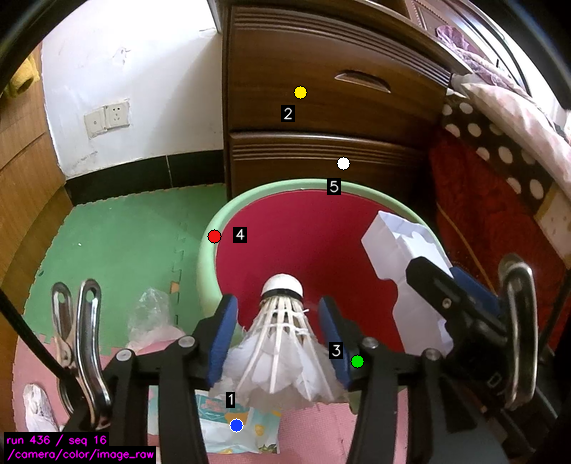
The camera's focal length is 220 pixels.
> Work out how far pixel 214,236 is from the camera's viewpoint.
around 6.9 inches
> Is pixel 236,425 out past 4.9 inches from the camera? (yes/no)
yes
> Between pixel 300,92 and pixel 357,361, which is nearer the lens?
pixel 357,361
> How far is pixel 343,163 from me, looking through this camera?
around 13.3 inches
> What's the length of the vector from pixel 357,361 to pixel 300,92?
around 11.8 inches
